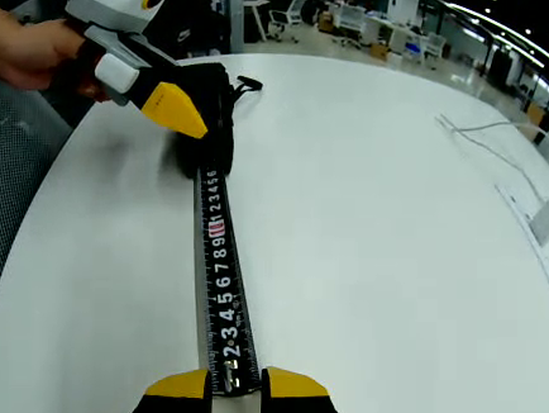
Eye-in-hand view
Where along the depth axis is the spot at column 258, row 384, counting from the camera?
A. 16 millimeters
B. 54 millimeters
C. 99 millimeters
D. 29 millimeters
C. 99 millimeters

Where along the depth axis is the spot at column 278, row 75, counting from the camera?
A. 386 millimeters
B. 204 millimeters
A. 386 millimeters

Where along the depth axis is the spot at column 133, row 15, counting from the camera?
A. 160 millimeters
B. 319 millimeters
A. 160 millimeters

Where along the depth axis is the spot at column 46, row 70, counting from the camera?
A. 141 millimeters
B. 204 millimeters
A. 141 millimeters

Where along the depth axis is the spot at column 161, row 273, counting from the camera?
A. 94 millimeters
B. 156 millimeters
B. 156 millimeters

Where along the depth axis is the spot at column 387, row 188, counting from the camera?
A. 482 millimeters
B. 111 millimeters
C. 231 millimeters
C. 231 millimeters

